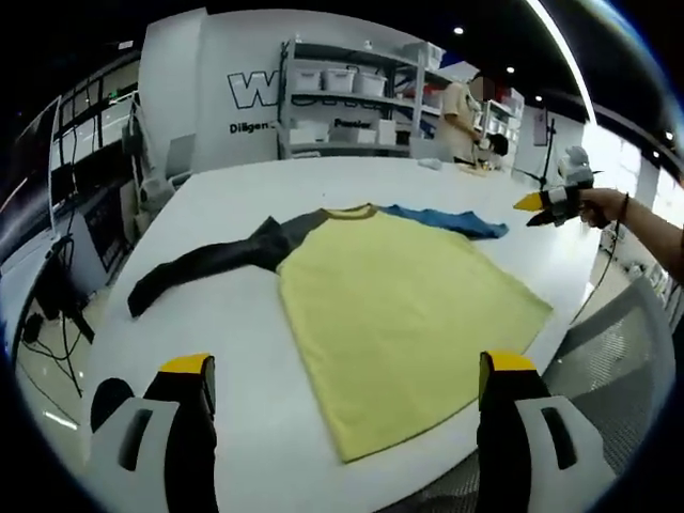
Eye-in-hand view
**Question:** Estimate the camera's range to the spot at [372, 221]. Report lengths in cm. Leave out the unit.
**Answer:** 45.9

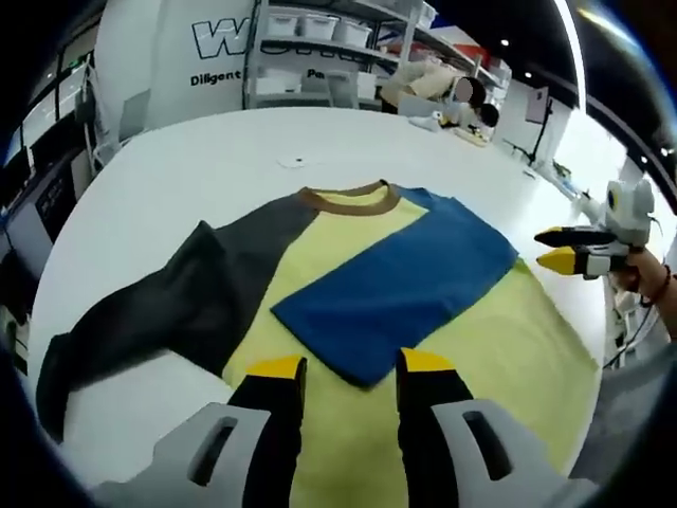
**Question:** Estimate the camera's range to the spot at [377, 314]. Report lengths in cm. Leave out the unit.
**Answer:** 15.2

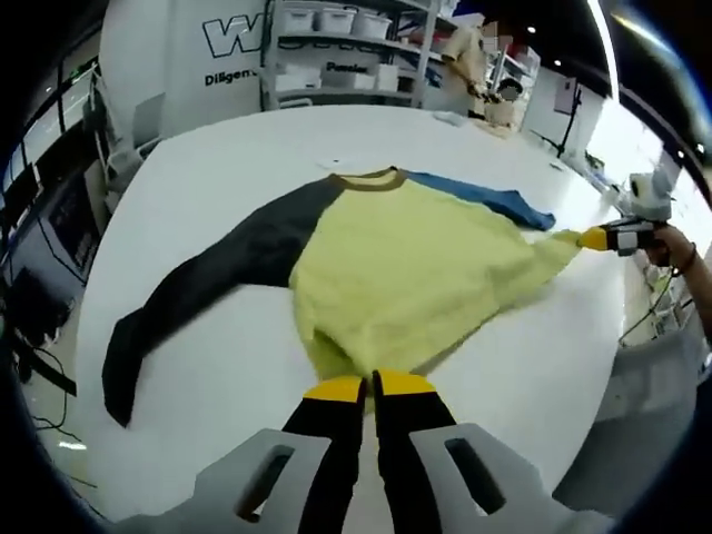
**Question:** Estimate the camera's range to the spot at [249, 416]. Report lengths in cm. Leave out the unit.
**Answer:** 14.1

